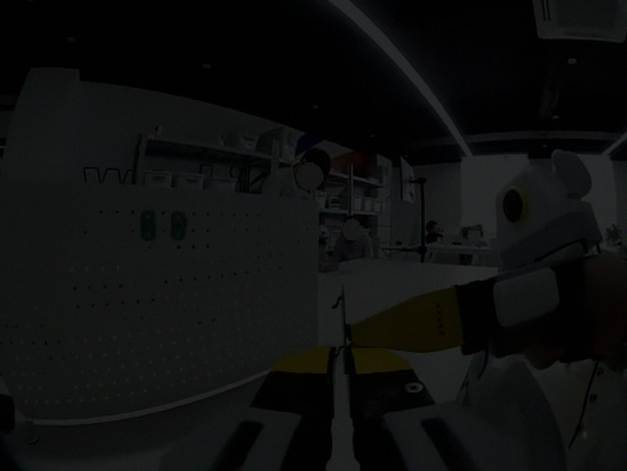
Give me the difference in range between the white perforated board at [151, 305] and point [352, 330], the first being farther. Roughly 0.21 metres.
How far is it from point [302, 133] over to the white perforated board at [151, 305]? Roughly 4.13 metres.
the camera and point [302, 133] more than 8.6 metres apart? No.
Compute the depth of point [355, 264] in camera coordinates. Roughly 1.92 metres.
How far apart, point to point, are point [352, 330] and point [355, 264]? Roughly 1.85 metres.
